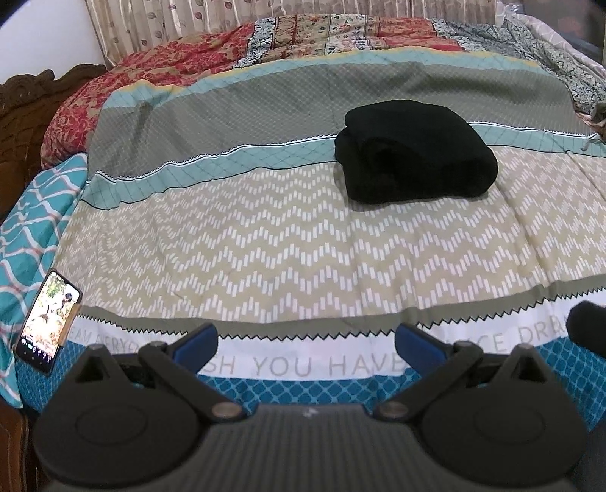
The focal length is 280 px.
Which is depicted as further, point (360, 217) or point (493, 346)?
point (360, 217)

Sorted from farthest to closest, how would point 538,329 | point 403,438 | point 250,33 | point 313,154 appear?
point 250,33 > point 313,154 > point 538,329 > point 403,438

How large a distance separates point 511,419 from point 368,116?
1.311ft

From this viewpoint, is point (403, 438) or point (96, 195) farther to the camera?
point (96, 195)

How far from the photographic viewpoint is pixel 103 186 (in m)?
0.527

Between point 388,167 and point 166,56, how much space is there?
3.347 ft

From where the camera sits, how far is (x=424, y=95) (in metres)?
0.518

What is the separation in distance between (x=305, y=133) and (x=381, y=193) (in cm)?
25.4

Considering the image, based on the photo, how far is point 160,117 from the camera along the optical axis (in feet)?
1.909

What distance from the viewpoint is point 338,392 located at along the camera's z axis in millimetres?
214

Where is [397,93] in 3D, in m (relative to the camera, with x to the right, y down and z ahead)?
(0.194, -0.374, 0.530)

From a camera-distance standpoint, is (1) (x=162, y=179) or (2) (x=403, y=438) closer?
(2) (x=403, y=438)

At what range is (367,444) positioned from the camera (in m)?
0.047

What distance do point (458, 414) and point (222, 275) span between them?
11.62 inches

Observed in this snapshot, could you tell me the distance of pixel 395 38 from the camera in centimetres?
63.7

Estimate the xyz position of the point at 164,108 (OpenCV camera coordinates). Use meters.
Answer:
(-0.381, -0.398, 0.586)

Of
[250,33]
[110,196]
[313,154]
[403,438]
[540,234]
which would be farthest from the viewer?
[250,33]

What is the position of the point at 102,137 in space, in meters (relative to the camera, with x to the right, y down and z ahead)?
(-0.555, -0.328, 0.546)

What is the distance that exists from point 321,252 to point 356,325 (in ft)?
0.321

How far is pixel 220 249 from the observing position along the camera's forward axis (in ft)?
1.106

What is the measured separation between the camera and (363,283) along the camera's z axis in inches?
11.04

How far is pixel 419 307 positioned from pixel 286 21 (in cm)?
103.4

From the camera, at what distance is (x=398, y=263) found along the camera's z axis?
285 mm
